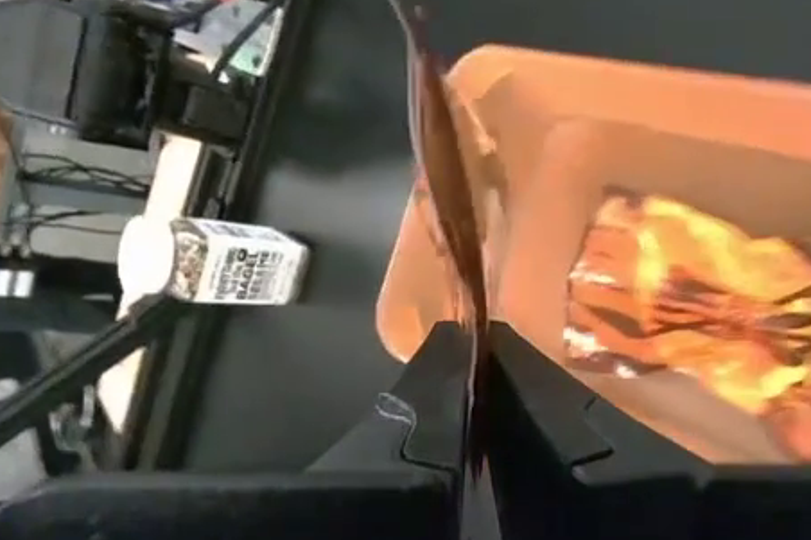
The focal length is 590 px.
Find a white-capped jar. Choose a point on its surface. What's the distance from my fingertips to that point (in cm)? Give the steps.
Where the fingertips would meet: pixel (482, 353), depth ≈ 10.9 cm
White-capped jar: pixel (210, 262), depth ≈ 34.3 cm
Forward = object depth - fingertip depth = 34.3 - 10.9 = 23.4 cm
Right of the fingertips ≈ -13.7 cm
Down from the fingertips ≈ -1.3 cm
Total distance = √(forward² + right² + down²) = √(23.4² + (-13.7)² + (-1.3)²) = 27.1 cm
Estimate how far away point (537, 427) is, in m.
0.068
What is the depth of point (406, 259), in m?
0.249
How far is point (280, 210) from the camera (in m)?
0.425
